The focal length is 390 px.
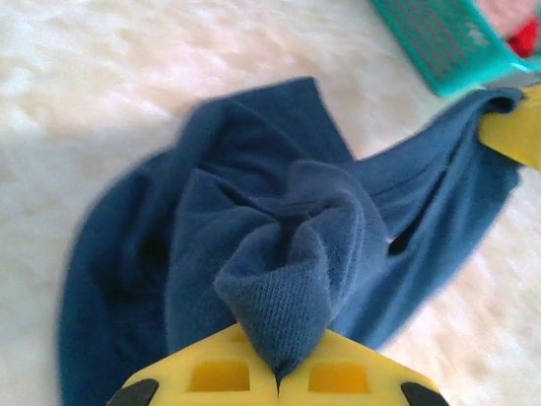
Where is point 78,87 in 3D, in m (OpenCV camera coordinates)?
(-0.134, -0.081, 0.269)

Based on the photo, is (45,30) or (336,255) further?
(45,30)

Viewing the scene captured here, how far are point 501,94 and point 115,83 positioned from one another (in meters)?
0.250

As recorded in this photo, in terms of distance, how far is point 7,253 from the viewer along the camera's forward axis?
0.209 meters

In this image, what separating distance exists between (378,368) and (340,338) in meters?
0.013

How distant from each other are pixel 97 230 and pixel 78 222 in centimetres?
2.1

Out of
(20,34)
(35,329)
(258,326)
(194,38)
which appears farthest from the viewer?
(194,38)

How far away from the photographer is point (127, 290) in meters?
0.219

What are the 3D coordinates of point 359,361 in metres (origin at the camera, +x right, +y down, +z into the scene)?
(0.016, 0.029, 0.071)

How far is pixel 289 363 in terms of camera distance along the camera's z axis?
0.068 metres

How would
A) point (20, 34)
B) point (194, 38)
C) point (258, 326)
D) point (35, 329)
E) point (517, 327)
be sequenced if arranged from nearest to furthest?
point (258, 326) → point (35, 329) → point (20, 34) → point (194, 38) → point (517, 327)

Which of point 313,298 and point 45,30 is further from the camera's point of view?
point 45,30

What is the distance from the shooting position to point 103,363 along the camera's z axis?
0.199 metres

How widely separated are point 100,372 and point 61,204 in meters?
0.100

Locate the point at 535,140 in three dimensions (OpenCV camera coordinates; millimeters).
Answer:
(127, -30, 182)

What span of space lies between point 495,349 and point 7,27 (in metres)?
0.472

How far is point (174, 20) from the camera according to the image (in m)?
0.338

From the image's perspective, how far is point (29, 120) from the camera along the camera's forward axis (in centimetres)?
24.4

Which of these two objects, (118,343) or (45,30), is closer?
(118,343)

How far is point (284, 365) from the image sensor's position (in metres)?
0.068

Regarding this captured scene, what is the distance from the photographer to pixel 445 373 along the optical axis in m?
0.314

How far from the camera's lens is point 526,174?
20.72 inches

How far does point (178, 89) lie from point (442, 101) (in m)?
0.358
